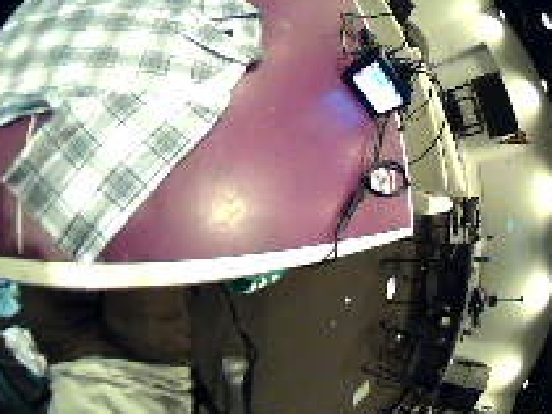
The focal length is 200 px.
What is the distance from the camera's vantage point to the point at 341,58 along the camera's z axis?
0.33m

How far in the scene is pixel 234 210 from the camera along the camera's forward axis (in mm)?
211

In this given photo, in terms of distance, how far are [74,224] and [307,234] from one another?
0.26 meters

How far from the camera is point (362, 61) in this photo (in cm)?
29.8

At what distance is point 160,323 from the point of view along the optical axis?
13.57 inches

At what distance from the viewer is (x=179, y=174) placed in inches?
7.09

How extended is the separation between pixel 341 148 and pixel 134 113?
28.6cm

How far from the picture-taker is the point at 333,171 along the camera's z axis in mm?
299

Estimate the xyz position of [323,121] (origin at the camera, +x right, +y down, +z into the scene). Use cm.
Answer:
(7.3, -12.9, 29.2)

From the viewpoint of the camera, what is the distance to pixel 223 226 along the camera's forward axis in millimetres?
204

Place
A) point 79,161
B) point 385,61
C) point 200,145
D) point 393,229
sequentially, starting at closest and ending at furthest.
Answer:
point 79,161 → point 200,145 → point 385,61 → point 393,229

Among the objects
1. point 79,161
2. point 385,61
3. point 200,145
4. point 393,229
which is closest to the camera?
point 79,161

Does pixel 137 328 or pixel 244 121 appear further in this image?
pixel 137 328

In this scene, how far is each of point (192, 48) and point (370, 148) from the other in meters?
0.34

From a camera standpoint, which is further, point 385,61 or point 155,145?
point 385,61

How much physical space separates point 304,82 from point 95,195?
0.999ft

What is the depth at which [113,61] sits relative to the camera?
0.13 m

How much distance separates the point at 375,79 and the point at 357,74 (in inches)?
1.35

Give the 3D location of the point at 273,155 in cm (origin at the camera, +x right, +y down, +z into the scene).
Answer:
(-0.3, -6.2, 24.0)

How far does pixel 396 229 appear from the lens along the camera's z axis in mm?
417

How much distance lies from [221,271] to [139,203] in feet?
0.34

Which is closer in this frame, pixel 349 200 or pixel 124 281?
pixel 124 281

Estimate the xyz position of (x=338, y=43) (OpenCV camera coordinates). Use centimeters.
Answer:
(13.8, -34.0, 33.9)
